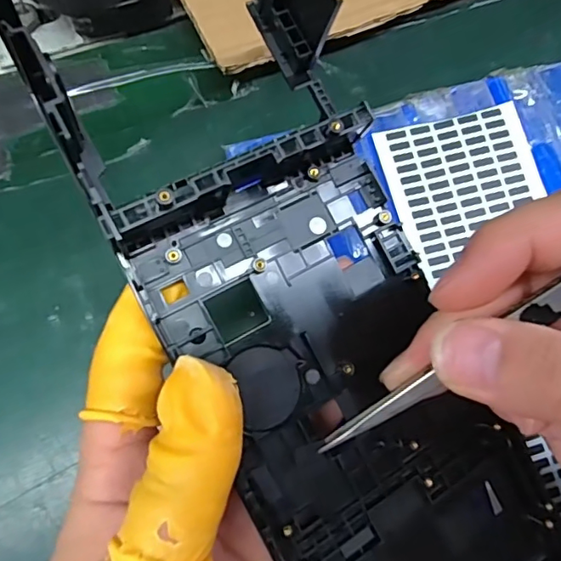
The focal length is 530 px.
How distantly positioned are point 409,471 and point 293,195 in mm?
83

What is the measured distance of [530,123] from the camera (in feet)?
0.742

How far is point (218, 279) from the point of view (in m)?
0.143

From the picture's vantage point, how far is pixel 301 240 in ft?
0.489

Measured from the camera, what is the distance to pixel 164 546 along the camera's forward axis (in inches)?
4.18

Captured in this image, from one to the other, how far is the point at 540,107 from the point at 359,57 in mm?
86

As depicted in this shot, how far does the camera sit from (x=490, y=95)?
0.228m

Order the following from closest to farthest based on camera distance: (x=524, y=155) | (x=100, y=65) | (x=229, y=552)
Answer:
1. (x=229, y=552)
2. (x=524, y=155)
3. (x=100, y=65)

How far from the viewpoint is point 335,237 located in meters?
0.152

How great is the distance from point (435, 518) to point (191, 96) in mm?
193

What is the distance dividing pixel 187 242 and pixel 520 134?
15.9 cm

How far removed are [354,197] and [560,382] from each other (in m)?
0.075

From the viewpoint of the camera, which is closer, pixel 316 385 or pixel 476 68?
pixel 316 385

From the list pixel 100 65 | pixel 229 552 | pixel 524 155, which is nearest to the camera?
pixel 229 552

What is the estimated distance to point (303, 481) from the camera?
14.2 cm

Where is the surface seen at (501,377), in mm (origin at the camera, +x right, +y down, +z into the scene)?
(48, 20, 112)

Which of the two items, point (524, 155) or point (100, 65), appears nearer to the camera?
point (524, 155)

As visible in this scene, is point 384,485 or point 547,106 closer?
point 384,485

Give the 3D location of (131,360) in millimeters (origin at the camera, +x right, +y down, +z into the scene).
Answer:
(-37, 20, 140)

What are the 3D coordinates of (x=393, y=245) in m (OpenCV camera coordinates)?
(0.035, -0.011, 0.155)

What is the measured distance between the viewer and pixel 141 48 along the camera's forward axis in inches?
9.60

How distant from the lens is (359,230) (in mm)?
154
